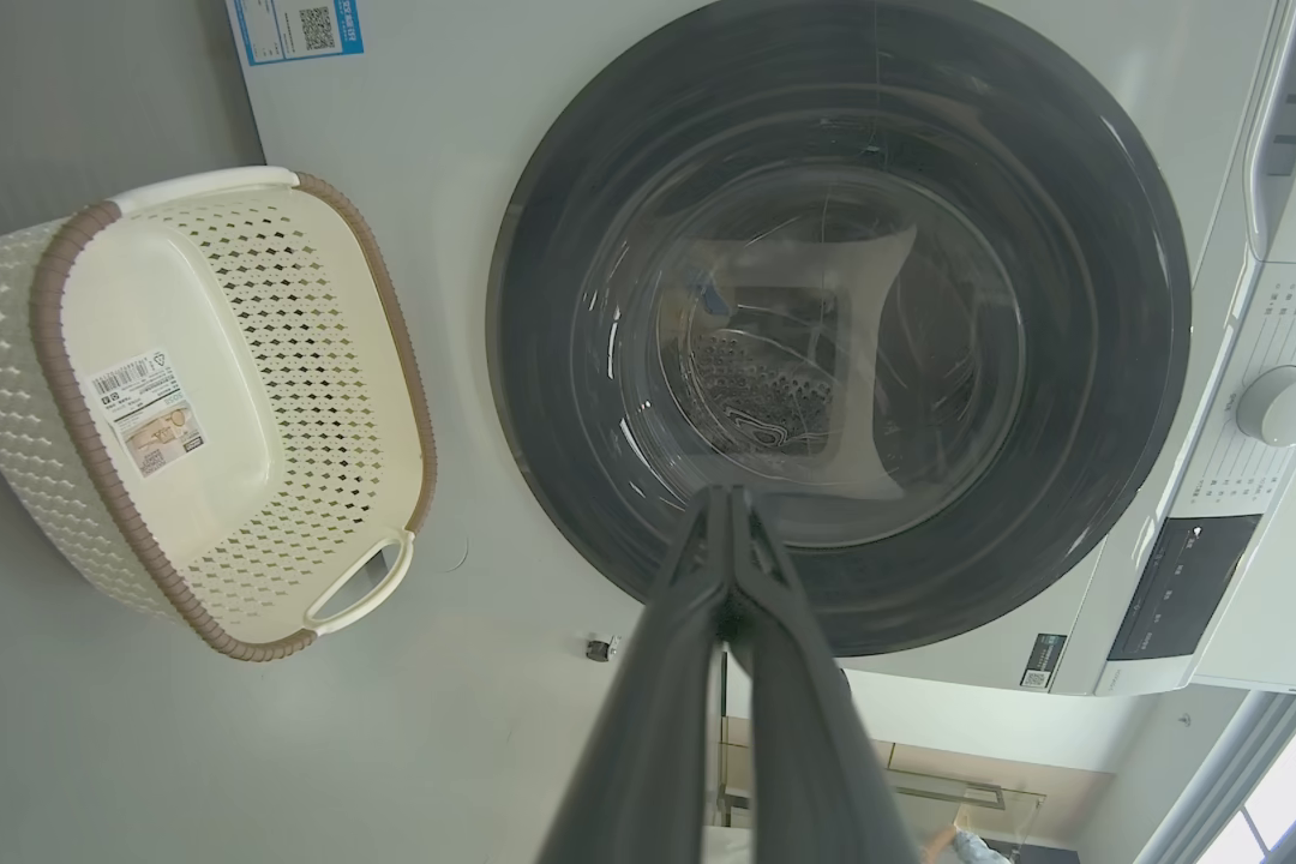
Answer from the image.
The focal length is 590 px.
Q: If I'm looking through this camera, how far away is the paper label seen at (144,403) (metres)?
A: 0.394
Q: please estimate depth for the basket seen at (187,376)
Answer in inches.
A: 16.7
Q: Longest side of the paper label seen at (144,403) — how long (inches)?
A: 3.0
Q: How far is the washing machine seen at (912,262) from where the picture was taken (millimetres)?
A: 404
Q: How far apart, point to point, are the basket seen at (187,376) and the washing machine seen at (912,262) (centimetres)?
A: 53.4
